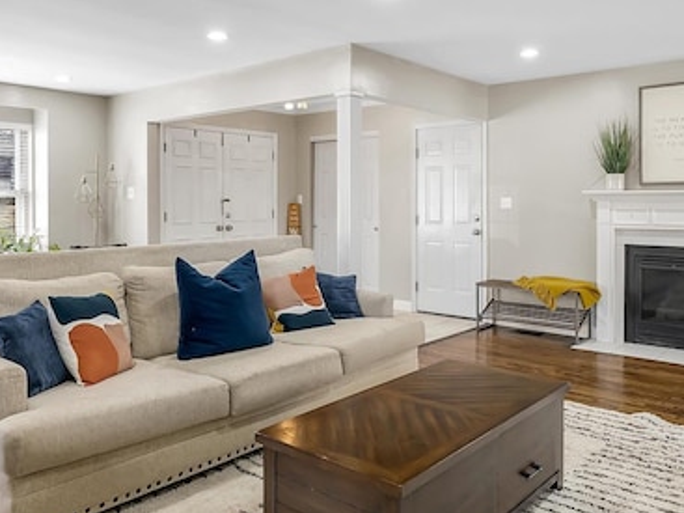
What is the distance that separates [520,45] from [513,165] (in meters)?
1.69

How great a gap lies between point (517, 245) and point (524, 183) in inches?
23.8

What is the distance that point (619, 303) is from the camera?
549 centimetres

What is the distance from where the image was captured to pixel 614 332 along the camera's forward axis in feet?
18.1

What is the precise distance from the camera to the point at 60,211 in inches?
269

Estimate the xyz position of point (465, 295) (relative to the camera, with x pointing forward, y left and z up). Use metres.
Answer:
(6.65, -1.28, -0.39)

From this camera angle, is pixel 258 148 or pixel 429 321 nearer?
pixel 429 321

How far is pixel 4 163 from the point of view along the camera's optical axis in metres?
6.72

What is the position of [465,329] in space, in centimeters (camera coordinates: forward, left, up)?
(616, -118, -68)

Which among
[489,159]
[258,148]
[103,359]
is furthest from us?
[258,148]

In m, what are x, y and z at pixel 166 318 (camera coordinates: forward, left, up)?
(3.39, 0.90, -0.31)

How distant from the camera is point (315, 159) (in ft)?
26.5

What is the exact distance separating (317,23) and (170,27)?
101cm

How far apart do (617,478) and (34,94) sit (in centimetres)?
623

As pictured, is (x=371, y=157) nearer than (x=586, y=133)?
No

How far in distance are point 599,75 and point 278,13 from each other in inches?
123

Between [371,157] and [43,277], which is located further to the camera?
[371,157]

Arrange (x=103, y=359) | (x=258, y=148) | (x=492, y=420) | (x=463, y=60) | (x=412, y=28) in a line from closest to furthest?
1. (x=492, y=420)
2. (x=103, y=359)
3. (x=412, y=28)
4. (x=463, y=60)
5. (x=258, y=148)

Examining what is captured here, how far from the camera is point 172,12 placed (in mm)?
3918

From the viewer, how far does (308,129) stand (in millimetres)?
8044

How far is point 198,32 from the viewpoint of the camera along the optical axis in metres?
4.39

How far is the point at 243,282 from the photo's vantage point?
3.49 metres

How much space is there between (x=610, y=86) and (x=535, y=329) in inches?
91.5
